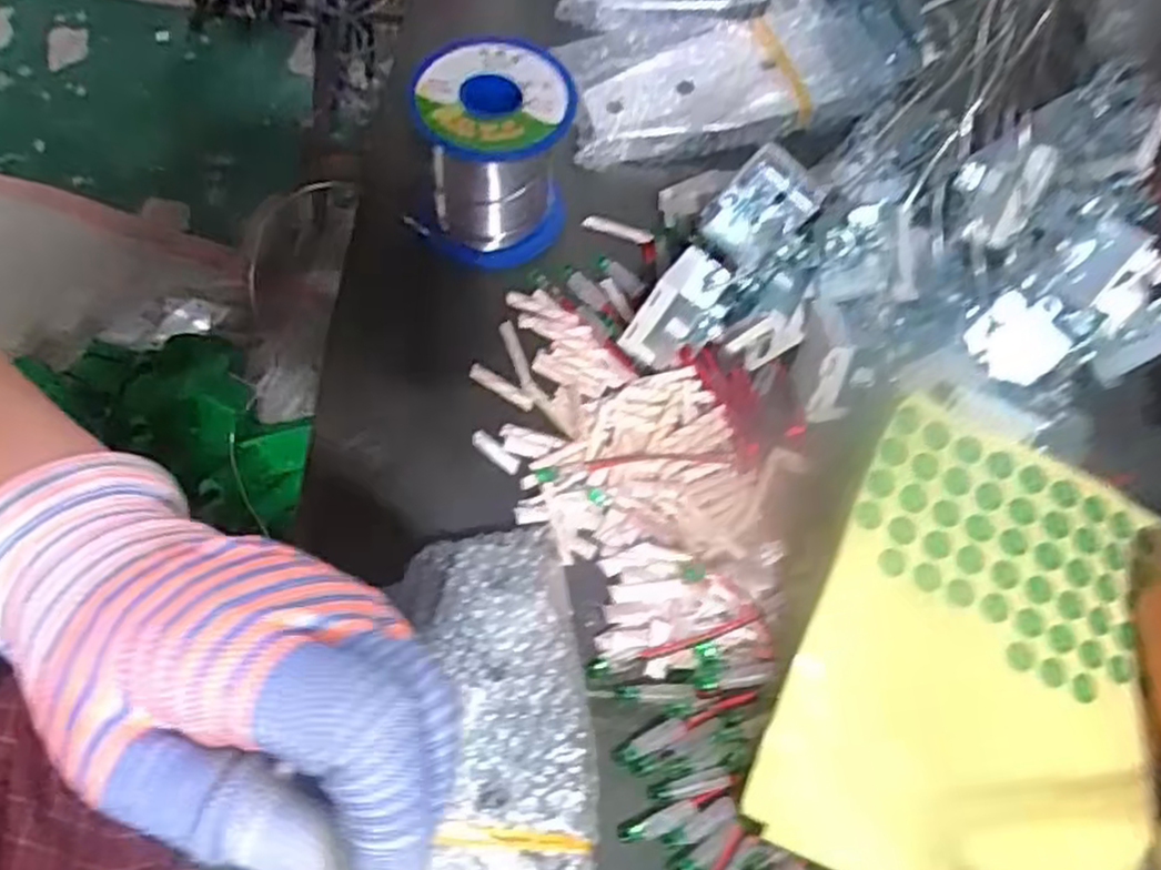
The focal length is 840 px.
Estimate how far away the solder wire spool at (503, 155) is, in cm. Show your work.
Edges: (493, 38), (493, 270)
Actual size ~ 9.8 cm
Size in pixels = 270 - 38 = 232 px
Depth = focal length * actual size / size in pixels = 840 * 9.8 / 232 = 35.5 cm
